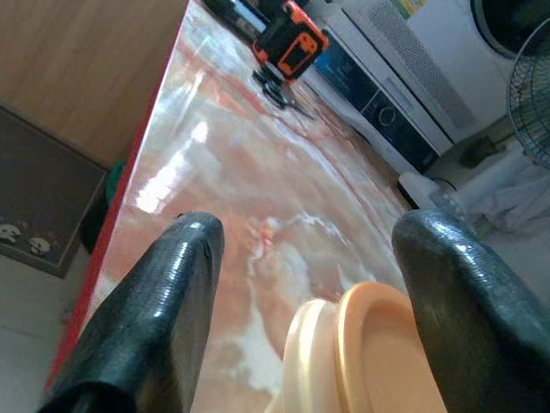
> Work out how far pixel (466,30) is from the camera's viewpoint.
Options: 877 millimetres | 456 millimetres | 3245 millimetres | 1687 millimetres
877 millimetres
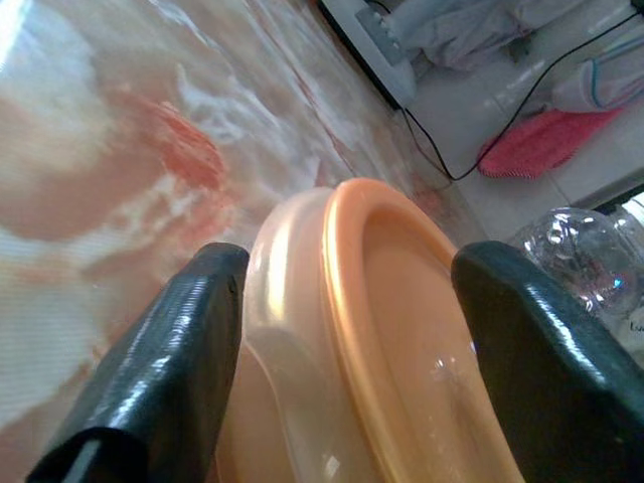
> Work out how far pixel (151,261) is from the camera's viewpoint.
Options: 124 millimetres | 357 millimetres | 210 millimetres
124 millimetres
